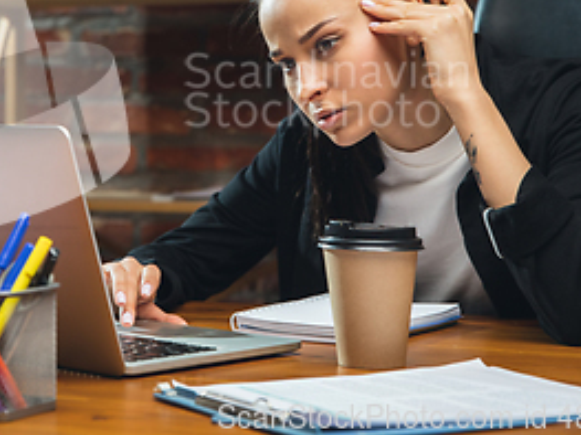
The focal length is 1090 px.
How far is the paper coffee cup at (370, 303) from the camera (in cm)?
81.3
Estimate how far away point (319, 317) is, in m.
1.001
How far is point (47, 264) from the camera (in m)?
0.697
